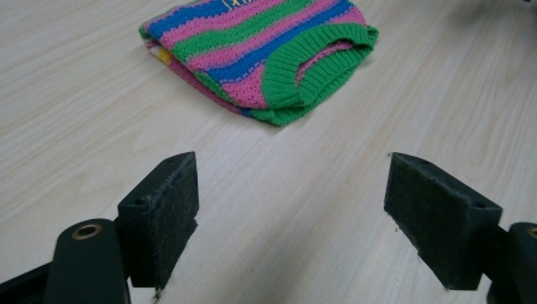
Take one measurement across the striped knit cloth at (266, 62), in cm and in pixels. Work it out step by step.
Physical size ≈ 15.2 cm
Opposite edges: (164, 62), (360, 62)
Apparent size = 360 - 164 = 196 px
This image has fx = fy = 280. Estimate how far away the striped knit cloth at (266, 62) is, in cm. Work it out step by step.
Depth = focal length × physical size / apparent size = 280 × 15.2 / 196 = 21.7 cm
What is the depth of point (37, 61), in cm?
20.2
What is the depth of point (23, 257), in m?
0.132
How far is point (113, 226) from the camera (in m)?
0.065
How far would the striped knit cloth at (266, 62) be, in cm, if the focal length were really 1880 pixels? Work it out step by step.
Depth = focal length × physical size / apparent size = 1880 × 15.2 / 196 = 145.8 cm
